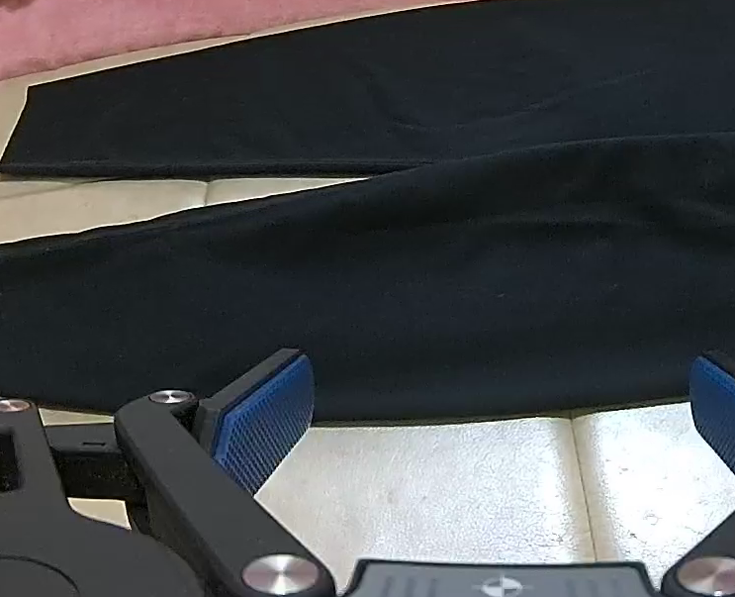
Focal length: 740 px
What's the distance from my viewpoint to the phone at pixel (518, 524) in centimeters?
Not visible.
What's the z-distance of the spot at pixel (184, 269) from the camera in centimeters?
40.8 cm.
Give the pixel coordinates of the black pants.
(497, 238)
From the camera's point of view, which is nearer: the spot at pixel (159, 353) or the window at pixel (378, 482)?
No window in this image.
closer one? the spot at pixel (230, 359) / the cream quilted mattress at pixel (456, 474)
The cream quilted mattress at pixel (456, 474).
